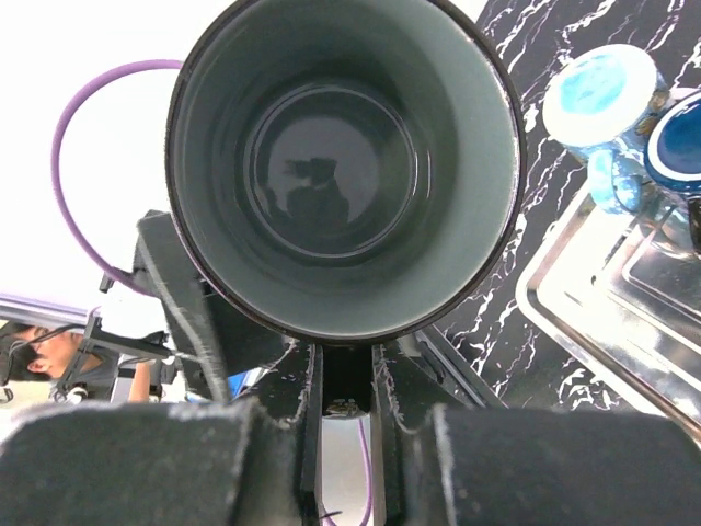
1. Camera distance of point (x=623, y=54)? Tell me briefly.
In this image, the depth of point (x=623, y=54) is roughly 32.9 centimeters.
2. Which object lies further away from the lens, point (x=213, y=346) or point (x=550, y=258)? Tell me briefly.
Of the pair point (x=213, y=346) and point (x=550, y=258), the one farther out is point (x=550, y=258).
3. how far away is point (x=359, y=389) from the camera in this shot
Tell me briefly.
From the viewpoint of this photo, point (x=359, y=389) is 12.3 centimeters away.
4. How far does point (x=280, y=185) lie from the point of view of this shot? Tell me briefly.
Point (x=280, y=185) sits 14.2 centimeters from the camera.
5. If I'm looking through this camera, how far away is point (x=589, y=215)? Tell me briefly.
The distance between the lens and point (x=589, y=215) is 44.1 centimeters.
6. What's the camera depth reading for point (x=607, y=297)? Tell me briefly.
The camera is separated from point (x=607, y=297) by 40.3 centimeters.
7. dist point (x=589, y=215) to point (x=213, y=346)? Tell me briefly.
The Euclidean distance from point (x=589, y=215) to point (x=213, y=346) measures 40.4 centimeters.
